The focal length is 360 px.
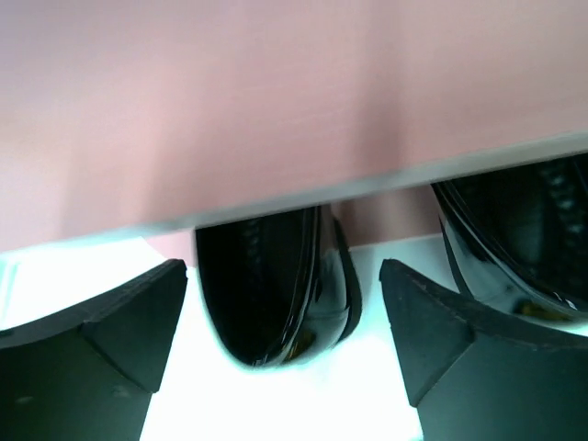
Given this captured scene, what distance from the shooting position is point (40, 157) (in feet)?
0.412

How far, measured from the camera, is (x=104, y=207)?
0.373 ft

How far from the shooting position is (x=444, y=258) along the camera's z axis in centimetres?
25.8

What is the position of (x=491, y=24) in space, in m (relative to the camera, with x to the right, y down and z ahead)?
(0.048, -0.050, 0.088)

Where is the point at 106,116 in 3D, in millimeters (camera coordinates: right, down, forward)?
(-64, -37, 120)

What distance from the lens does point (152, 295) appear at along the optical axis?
115mm

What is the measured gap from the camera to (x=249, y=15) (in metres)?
0.110

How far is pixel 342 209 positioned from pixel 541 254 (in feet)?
0.415

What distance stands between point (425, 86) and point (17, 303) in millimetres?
447

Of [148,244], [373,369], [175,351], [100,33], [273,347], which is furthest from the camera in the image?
[148,244]

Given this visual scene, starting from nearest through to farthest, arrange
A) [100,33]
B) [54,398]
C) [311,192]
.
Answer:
[54,398] < [311,192] < [100,33]

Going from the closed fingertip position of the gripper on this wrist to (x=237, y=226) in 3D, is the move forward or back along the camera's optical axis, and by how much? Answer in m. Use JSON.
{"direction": "forward", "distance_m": 0.035}

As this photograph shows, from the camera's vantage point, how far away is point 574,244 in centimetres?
18.1

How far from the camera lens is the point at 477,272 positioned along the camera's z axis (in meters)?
0.166

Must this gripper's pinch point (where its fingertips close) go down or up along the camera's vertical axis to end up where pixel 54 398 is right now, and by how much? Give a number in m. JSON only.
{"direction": "down", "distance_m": 0.017}

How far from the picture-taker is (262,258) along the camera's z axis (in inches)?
6.97

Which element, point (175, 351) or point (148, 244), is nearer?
point (175, 351)

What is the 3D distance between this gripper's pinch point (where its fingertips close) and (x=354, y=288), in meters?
0.089

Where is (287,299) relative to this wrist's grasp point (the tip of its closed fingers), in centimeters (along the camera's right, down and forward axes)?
(0.1, 1.8, 1.6)

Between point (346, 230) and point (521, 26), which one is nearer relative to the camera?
point (521, 26)

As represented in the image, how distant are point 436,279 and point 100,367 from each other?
0.227m

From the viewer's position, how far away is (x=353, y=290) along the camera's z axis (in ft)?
0.728

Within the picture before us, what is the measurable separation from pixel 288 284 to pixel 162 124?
90mm

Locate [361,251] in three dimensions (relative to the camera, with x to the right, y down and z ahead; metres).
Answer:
(0.050, 0.020, 0.276)

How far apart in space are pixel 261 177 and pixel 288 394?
228 millimetres

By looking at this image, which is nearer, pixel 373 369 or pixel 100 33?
pixel 100 33

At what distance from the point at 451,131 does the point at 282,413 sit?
257 millimetres
